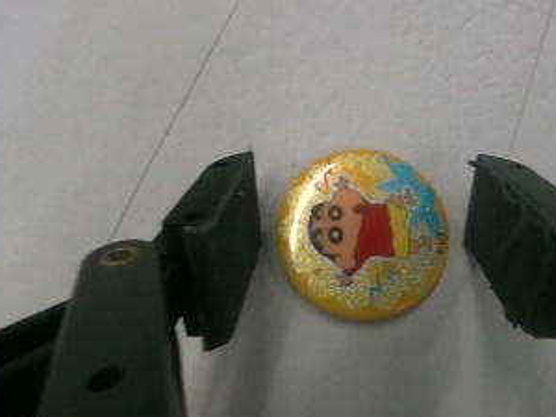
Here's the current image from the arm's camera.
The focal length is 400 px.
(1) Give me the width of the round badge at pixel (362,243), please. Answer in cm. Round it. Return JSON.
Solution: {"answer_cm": 4}
